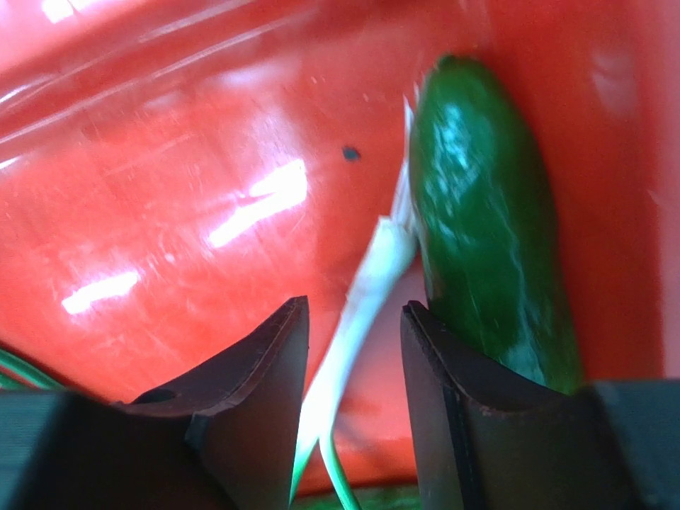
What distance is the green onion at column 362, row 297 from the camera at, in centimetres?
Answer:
16.4
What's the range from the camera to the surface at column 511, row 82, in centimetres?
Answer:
12.6
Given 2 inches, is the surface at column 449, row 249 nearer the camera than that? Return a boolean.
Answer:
false
